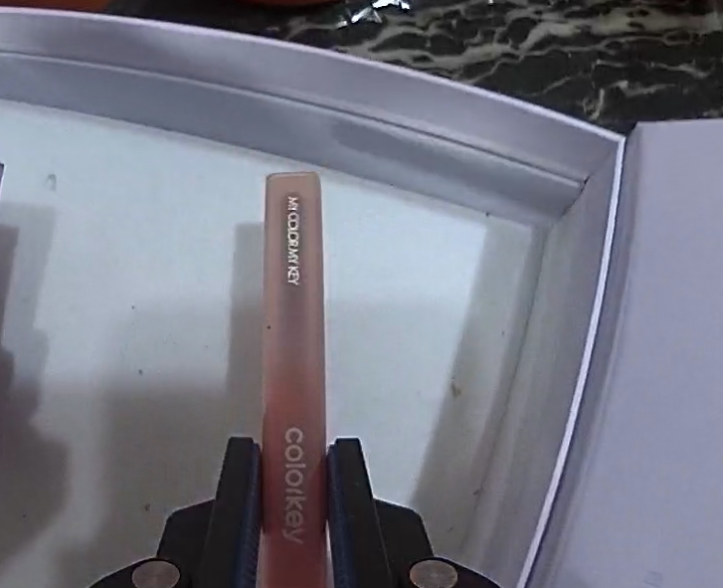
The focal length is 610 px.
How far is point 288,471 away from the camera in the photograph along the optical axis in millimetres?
117

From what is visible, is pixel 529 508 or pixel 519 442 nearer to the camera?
pixel 529 508

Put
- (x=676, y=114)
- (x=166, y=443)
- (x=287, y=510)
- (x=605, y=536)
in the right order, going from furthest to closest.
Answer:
1. (x=676, y=114)
2. (x=166, y=443)
3. (x=287, y=510)
4. (x=605, y=536)

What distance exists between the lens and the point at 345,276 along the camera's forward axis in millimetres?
167

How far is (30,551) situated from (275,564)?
90 mm

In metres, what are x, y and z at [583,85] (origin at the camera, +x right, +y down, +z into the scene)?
(0.074, -0.068, 0.185)

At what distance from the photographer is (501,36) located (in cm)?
19.0

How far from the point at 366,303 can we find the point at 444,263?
0.024m

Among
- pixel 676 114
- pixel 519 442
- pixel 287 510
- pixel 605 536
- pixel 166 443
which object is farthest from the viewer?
pixel 676 114

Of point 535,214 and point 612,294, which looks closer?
point 612,294

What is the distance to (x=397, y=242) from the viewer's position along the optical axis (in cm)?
16.9

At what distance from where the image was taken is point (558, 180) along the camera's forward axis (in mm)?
141

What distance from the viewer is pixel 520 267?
16.7 cm

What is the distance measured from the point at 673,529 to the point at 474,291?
9.2 cm

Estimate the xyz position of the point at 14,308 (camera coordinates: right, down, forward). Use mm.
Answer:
(-105, 5, 165)

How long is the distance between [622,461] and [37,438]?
152 millimetres

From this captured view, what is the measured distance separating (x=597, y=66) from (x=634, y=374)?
0.427 ft

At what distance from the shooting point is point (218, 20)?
0.627 feet

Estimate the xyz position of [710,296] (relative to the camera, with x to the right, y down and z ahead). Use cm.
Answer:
(6.1, 0.1, 9.4)

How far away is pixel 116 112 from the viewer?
0.569 feet

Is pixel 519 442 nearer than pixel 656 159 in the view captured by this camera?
No

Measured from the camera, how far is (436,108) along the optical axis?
0.130m

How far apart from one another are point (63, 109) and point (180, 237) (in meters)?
0.065
